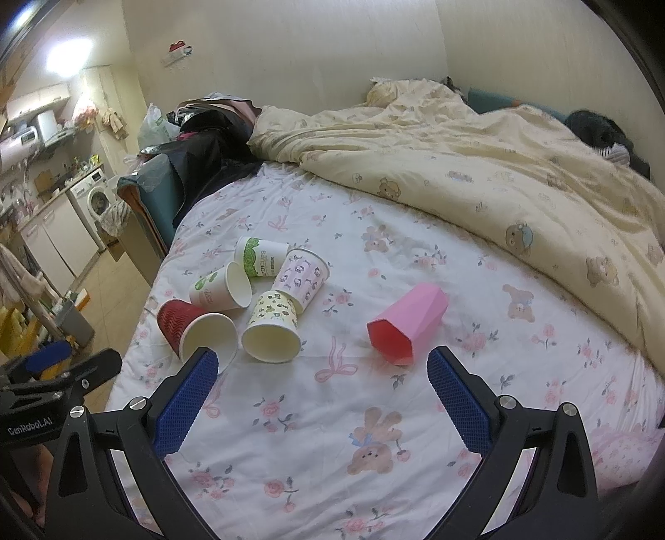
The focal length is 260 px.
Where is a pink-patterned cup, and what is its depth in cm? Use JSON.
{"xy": [303, 272], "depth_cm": 33.9}
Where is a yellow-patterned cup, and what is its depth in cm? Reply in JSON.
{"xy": [271, 338], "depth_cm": 28.2}
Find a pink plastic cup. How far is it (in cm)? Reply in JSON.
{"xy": [402, 332], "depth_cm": 24.1}
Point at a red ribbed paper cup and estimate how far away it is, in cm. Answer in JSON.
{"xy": [176, 315], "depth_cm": 28.6}
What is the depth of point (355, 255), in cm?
43.2
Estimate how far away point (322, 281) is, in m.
0.360
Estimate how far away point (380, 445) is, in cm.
20.8
